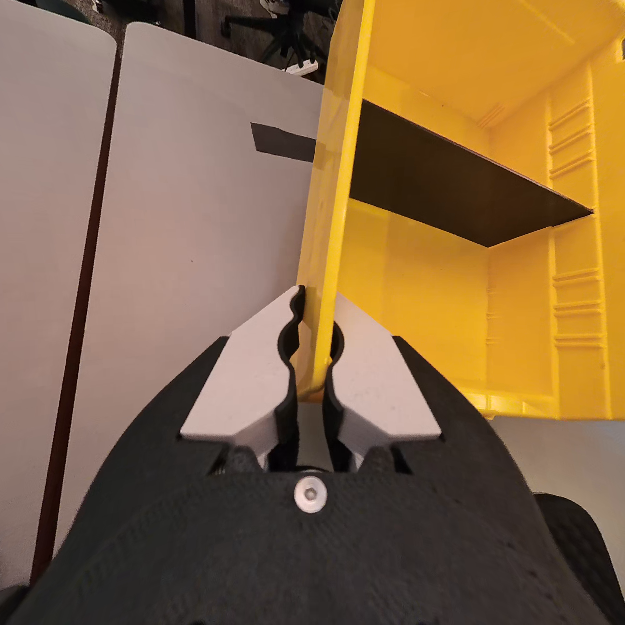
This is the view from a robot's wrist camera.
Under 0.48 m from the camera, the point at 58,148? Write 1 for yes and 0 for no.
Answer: 1
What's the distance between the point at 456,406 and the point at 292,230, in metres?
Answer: around 0.261 m
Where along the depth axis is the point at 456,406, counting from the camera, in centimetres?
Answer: around 7.0 cm
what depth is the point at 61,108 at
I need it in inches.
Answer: around 10.4 in
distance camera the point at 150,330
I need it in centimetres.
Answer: around 20.8 cm
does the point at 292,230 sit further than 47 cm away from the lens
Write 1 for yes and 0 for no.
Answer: 0
